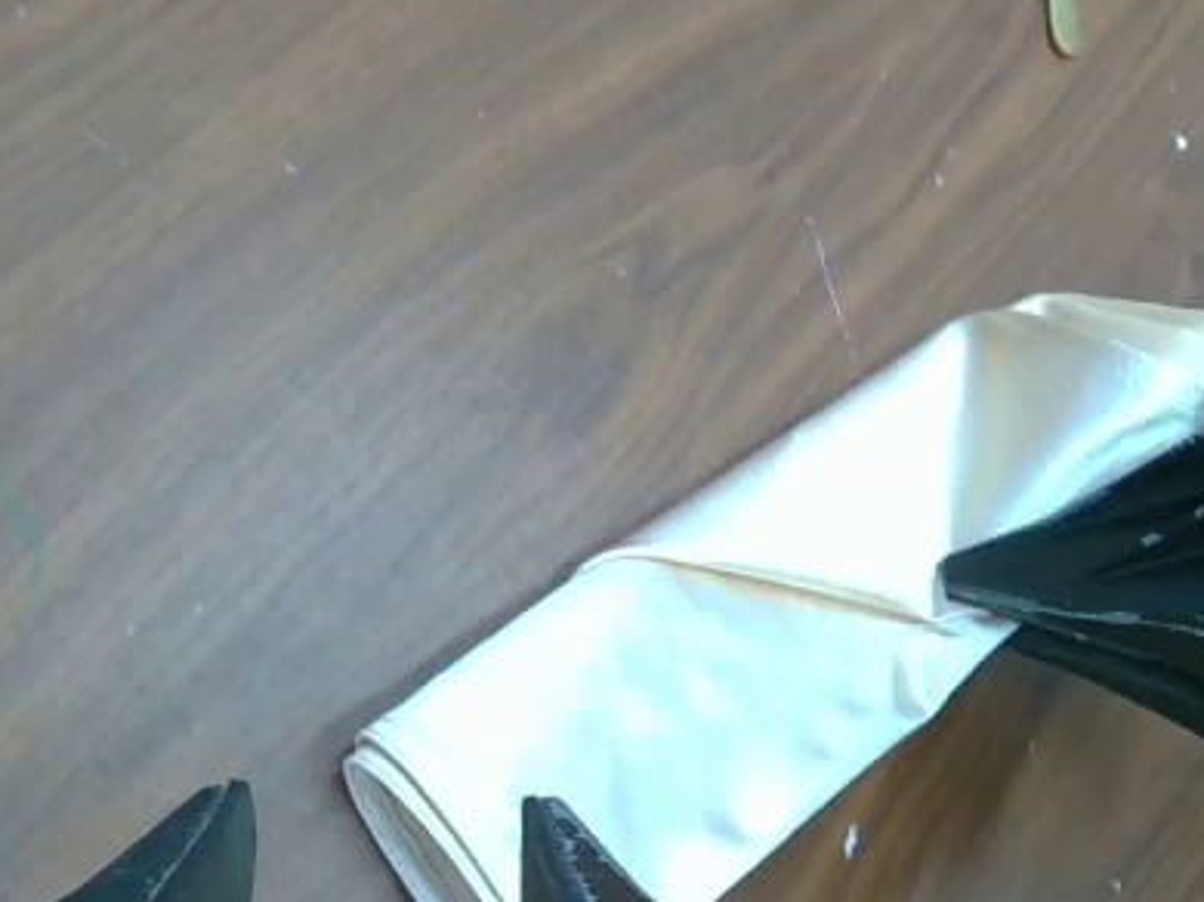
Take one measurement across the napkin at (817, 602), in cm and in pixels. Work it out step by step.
Actual size ≈ 8.2 cm
Edge pixels: (723, 476), (912, 728)
Size in pixels = √((912 - 723)² + (728 - 476)²) = 315 px
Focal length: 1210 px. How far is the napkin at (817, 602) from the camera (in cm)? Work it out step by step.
Distance = focal length · actual size / size in pixels = 1210 · 8.2 / 315 = 31.5 cm
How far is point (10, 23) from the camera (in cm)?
30.0
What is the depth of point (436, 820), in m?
0.274
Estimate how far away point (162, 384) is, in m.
0.294
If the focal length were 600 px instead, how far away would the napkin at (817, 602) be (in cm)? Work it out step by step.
Distance = focal length · actual size / size in pixels = 600 · 8.2 / 315 = 15.6 cm
